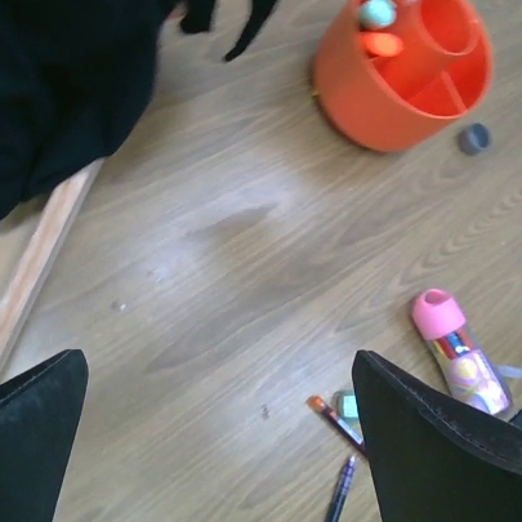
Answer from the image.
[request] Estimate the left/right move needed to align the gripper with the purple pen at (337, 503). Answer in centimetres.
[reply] Something like 9.1 cm to the right.
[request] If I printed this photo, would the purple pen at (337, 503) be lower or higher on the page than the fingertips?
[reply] In the photo, the purple pen at (337, 503) appears lower than the fingertips.
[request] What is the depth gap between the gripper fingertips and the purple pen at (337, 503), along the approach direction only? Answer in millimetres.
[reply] 61 mm or so.
